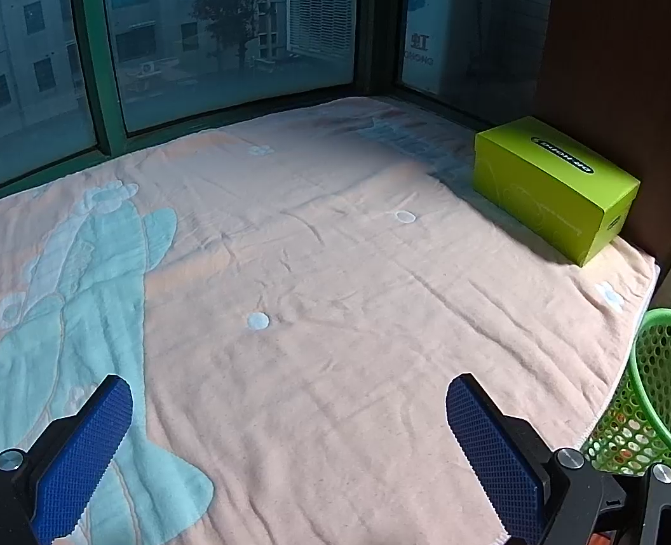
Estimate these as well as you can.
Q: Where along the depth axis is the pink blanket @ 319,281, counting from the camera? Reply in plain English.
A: That's 37.6 centimetres.
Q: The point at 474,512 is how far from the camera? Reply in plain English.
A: Depth: 21.4 centimetres.
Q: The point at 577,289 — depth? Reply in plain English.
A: Approximately 38.2 centimetres.
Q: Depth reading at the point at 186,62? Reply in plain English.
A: About 60.9 centimetres from the camera.
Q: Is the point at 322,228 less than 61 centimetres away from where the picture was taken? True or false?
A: true
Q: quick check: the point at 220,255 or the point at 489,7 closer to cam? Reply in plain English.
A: The point at 220,255, I think.
